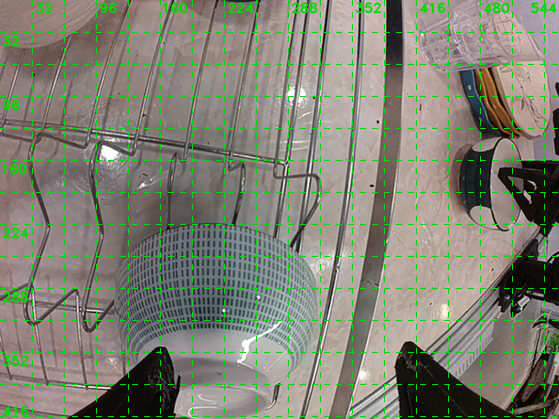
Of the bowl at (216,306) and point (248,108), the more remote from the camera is point (248,108).
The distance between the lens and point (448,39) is 267 millimeters.
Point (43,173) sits 162 millimeters from the camera.
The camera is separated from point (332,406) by 288 millimeters.
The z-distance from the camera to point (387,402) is 328 millimeters.
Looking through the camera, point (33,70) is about 149 millimeters away.
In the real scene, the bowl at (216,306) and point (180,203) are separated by 113 millimeters, point to point.
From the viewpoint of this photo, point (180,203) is 207 millimeters away.
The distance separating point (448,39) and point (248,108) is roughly 240 millimeters.
